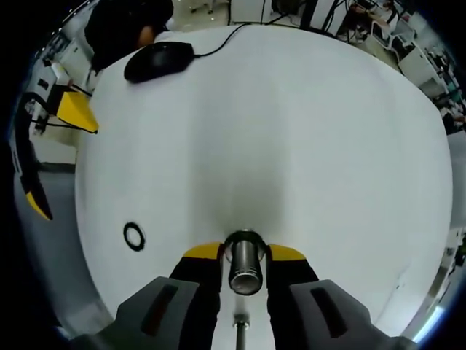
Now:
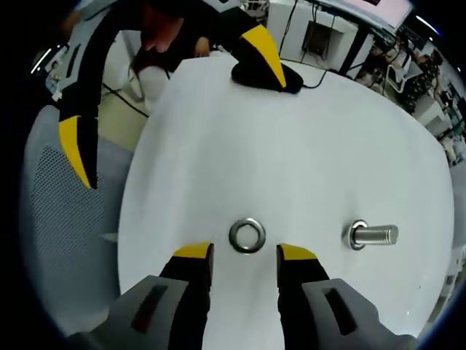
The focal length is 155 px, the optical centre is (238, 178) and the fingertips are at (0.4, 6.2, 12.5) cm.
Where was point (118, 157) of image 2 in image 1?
[62, 183]
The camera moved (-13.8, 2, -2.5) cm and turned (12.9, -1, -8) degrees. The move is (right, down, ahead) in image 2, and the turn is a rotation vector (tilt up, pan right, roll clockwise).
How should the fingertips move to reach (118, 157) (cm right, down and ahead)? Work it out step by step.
In image 1: (62, 183)
Lens distortion: too large to triangulate
Depth by eye ≈ 16.1 cm
Right of the camera ≈ -16.2 cm
Down from the camera ≈ -2.8 cm
From the fingertips = (right, down, depth) - fingertips = (-16.2, -2.8, 16.1) - (0.4, 6.2, 12.5) = (-16.6, -9.0, 3.6) cm
Is that point where the fingertips would close? no
